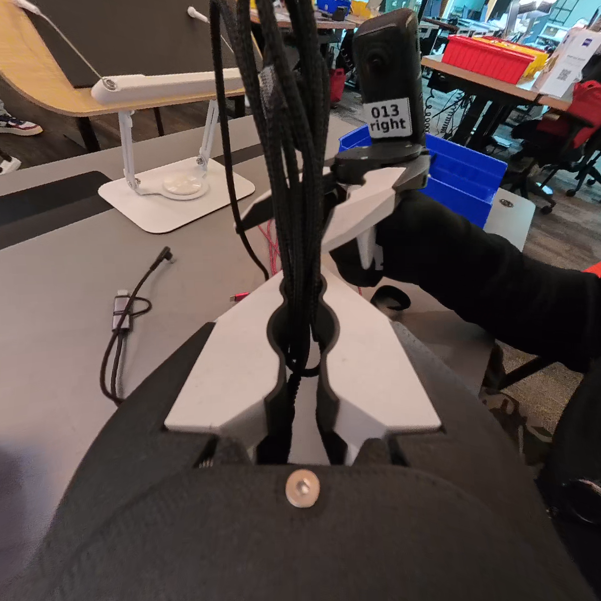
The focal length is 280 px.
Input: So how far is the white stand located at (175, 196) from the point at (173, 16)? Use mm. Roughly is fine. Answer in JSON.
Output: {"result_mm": 227}
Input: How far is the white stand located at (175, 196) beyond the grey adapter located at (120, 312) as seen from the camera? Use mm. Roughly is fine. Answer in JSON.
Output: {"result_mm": 152}
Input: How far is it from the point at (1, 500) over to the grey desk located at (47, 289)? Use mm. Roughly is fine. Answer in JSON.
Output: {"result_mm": 217}
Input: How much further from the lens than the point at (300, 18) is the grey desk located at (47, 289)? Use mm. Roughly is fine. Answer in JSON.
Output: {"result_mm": 256}
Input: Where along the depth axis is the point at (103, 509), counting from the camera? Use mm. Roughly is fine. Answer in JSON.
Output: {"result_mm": 51}
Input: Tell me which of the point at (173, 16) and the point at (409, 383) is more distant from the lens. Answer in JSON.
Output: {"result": "point at (173, 16)"}
